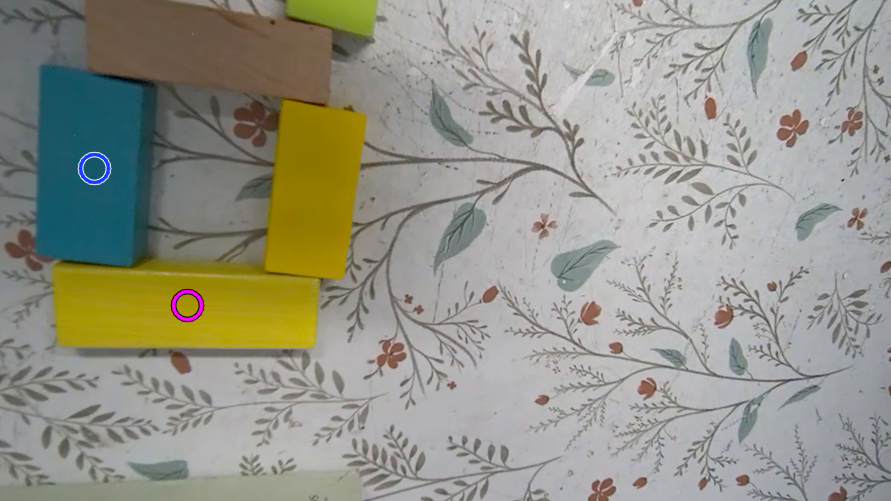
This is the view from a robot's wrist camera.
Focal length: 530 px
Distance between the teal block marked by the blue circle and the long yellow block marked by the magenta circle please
0.054 meters
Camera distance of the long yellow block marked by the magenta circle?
0.197 meters
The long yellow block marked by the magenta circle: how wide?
0.033 meters
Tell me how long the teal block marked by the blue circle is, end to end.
0.060 meters
